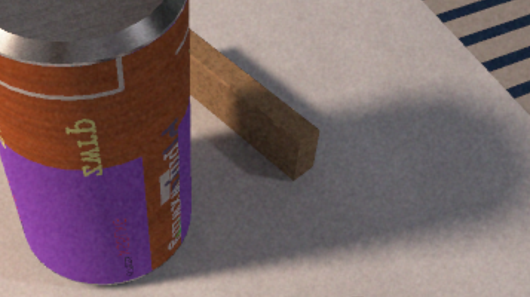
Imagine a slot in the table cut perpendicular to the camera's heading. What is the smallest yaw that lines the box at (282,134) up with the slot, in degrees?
45°
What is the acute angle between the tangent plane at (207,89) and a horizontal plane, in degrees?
90°
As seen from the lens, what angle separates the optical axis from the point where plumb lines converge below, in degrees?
40°
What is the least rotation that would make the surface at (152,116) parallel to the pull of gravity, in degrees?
0°
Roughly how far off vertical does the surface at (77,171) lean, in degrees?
0°
